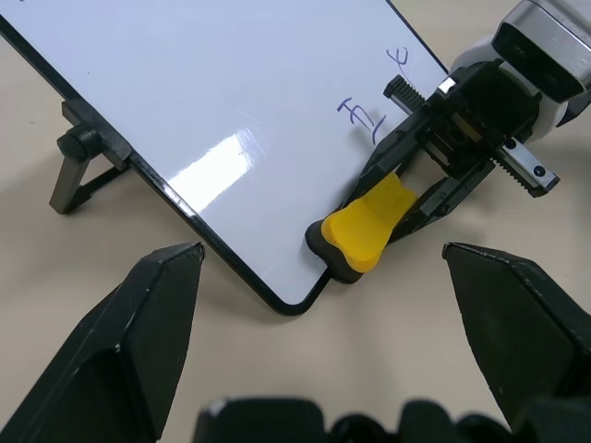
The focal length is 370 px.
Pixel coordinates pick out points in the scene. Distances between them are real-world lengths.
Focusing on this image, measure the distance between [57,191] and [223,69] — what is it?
0.351 feet

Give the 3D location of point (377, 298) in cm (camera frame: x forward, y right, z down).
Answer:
(18.2, 4.1, 3.8)

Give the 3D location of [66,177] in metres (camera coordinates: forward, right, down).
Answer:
(0.170, -0.108, -0.022)

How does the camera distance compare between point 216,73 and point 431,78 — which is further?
point 431,78

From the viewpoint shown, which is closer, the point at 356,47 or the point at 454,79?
the point at 454,79

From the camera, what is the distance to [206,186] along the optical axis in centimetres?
16.5

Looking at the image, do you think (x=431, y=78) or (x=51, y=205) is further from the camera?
(x=431, y=78)

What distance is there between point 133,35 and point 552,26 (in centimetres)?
18.5

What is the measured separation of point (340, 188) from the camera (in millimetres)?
206

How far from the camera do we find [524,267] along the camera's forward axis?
0.245ft

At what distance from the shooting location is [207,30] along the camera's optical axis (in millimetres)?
189

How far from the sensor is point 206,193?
6.45 inches

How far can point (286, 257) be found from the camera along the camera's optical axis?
175 mm

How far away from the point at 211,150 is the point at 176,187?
2.6 centimetres

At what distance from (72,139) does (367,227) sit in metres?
0.133

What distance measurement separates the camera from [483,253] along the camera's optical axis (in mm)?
86

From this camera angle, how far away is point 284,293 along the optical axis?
169mm

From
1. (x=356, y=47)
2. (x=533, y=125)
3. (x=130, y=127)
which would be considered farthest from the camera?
(x=356, y=47)

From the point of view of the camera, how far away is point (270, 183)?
0.183 m

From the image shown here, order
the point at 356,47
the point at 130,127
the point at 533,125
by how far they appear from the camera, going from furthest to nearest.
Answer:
1. the point at 356,47
2. the point at 533,125
3. the point at 130,127

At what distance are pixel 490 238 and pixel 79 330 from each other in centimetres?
21.0

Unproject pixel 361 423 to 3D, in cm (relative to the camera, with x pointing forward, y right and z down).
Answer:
(5.5, 1.0, 3.1)

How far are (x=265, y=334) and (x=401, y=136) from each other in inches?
4.81
